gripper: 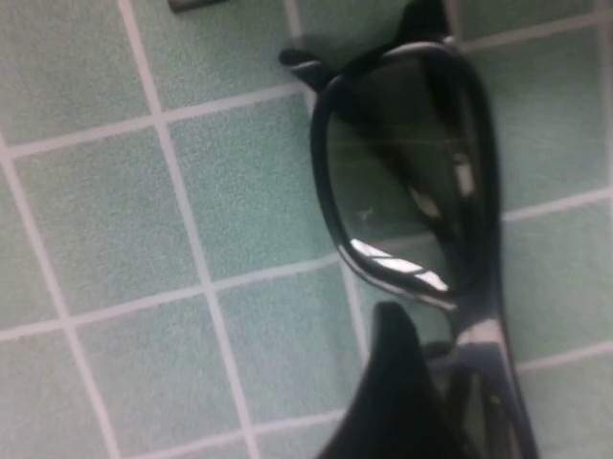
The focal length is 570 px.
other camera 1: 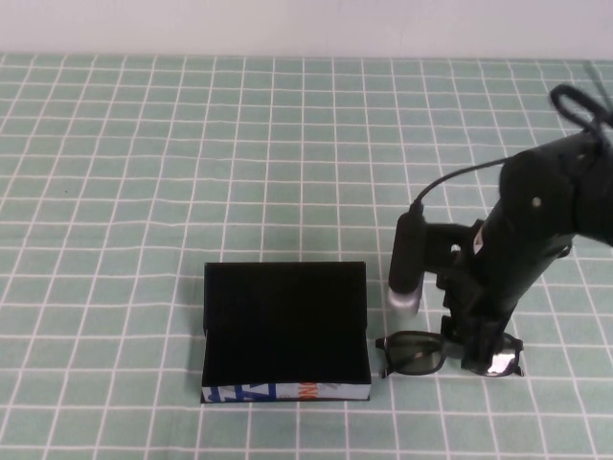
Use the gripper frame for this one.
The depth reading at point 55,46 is 14.3 cm.
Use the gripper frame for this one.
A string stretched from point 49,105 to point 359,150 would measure 8.0 cm.
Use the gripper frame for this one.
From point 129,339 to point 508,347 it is 10.8 cm.
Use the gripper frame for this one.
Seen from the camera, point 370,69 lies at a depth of 14.9 cm.
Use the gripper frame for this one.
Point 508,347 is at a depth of 16.7 cm.
